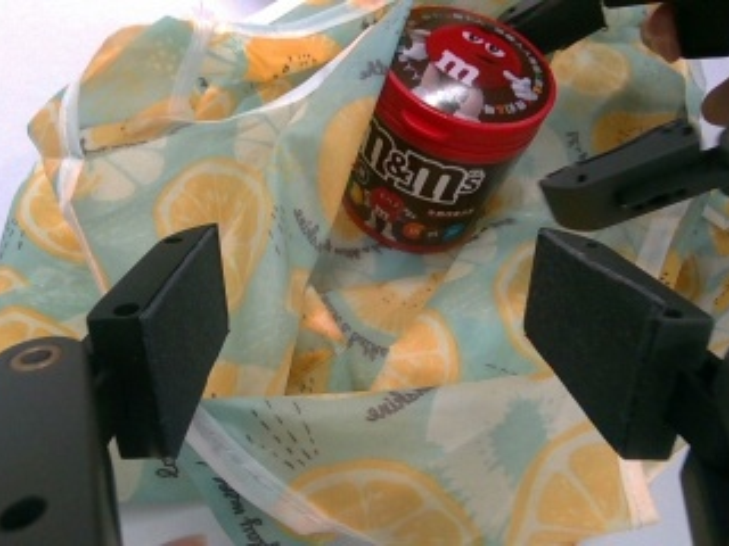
the depth at the spot at (121, 465)? The spot at (121, 465) is at a depth of 13.3 cm.
Depth reading at the spot at (26, 422)? From where the picture was taken, the spot at (26, 422) is about 5.6 cm away.
Quick one: the lemon-print cloth bag seen at (206, 192) nearer the lens than the spot at (165, 265)? nope
In this picture, how far from the camera is the spot at (406, 160)? Along the camera's viewing axis, the spot at (406, 160) is 16.7 cm out.
checking depth order, the spot at (347, 205) or the spot at (456, 483) nearer the camera? Of the spot at (456, 483) and the spot at (347, 205), the one nearer the lens is the spot at (456, 483).
Along the viewing direction, how far away is the spot at (459, 160)? The spot at (459, 160) has a depth from the camera of 16.2 cm.
Can you measure the spot at (26, 422) to the lemon-print cloth bag seen at (206, 192)? As the crow flies, the spot at (26, 422) to the lemon-print cloth bag seen at (206, 192) is 10.4 cm.
Estimate how far the spot at (459, 160) lies from the spot at (165, 265) in the physical scene. The spot at (165, 265) and the spot at (459, 160) sit about 10.8 cm from each other.
